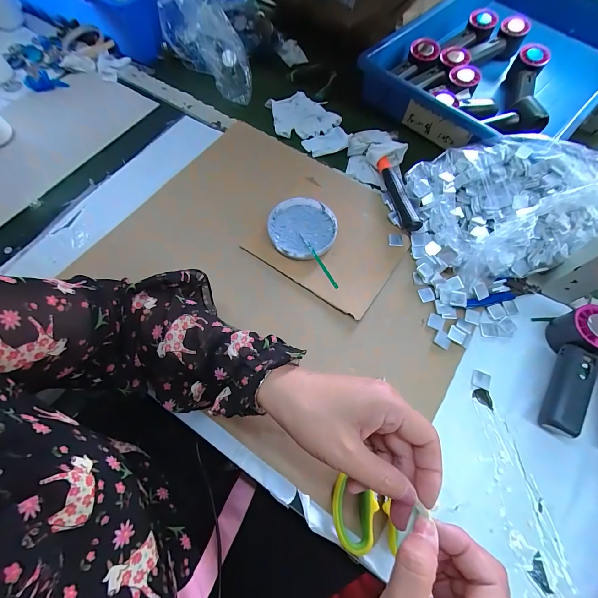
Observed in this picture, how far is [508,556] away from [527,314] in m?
0.287

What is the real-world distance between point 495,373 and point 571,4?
45.24 inches

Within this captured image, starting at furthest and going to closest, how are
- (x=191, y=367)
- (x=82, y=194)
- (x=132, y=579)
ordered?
(x=82, y=194) > (x=191, y=367) > (x=132, y=579)

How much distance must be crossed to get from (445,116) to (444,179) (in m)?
0.144

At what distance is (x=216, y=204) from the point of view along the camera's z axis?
25.77 inches

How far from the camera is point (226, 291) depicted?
467 mm

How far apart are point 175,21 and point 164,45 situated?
5.2 centimetres

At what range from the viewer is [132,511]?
21.2 cm

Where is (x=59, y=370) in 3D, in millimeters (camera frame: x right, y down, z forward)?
(-201, 60, 251)

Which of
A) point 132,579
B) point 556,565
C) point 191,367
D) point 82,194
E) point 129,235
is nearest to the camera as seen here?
point 132,579

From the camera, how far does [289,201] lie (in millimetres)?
463

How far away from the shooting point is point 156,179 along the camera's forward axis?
51.2 cm

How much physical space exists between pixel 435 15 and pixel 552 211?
0.509 m

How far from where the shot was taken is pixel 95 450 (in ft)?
0.709

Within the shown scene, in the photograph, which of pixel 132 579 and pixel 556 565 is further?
pixel 556 565

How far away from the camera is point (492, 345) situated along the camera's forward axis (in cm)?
39.7

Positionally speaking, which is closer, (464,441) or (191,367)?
(191,367)

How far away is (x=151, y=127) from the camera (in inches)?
22.31

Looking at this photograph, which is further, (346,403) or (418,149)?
(418,149)

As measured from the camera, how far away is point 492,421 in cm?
35.9

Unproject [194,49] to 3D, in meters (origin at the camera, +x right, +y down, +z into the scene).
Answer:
(-0.218, -0.523, 0.629)

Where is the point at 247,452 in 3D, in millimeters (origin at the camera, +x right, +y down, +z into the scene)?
(-57, 171, 336)

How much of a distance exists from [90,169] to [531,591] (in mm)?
799
